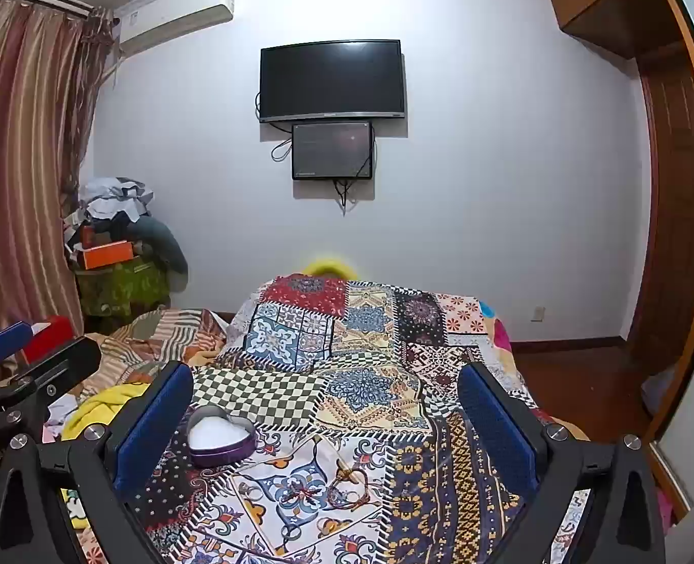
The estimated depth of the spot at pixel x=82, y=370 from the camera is 0.10 m.
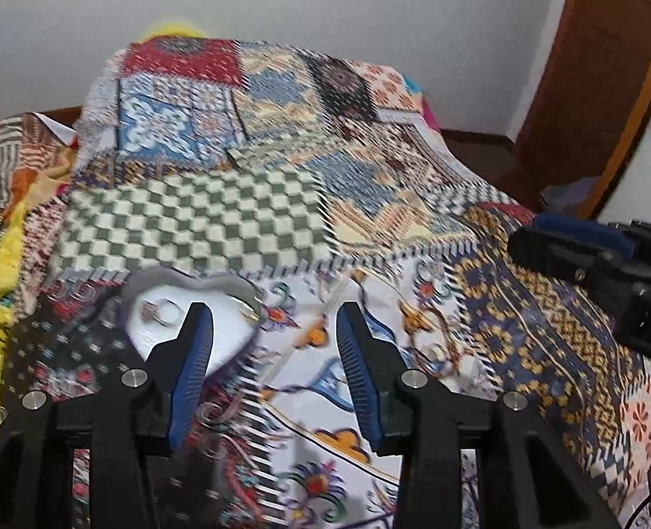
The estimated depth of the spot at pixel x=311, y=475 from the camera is 0.19 m.
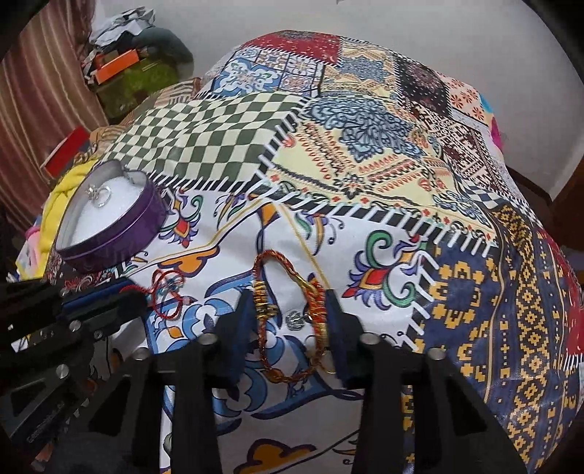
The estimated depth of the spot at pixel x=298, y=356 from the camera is 0.11 m.
